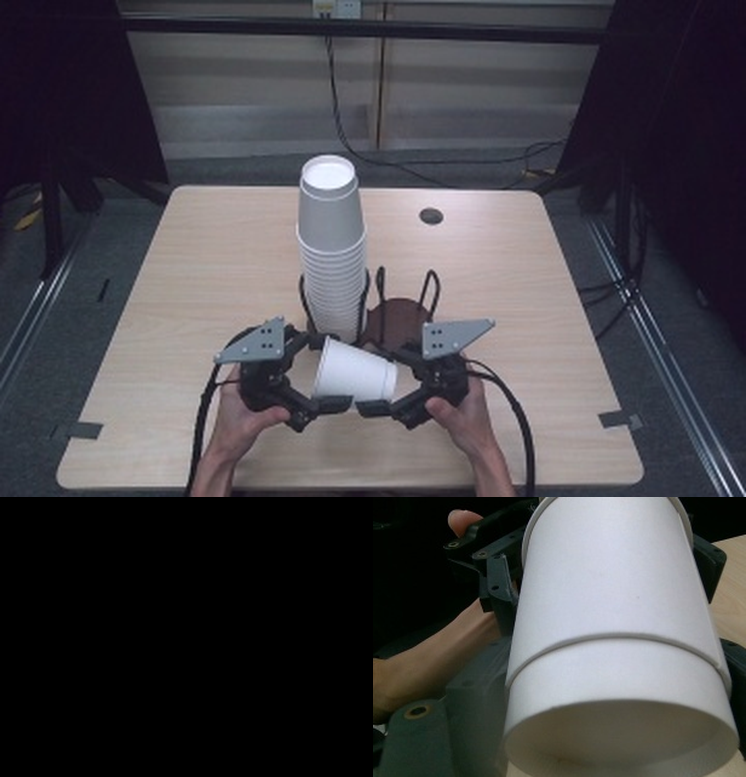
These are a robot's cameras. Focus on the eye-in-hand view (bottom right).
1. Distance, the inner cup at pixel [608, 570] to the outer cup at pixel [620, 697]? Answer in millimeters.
About 32 mm, straight-line.
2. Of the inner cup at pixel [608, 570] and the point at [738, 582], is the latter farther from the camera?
yep
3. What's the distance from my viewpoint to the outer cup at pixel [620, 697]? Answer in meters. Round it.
The depth is 0.05 m.
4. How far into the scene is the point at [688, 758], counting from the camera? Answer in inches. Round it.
That's 3 in.
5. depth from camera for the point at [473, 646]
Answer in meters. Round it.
0.26 m.
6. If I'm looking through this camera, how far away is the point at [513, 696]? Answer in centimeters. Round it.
It's 6 cm away.
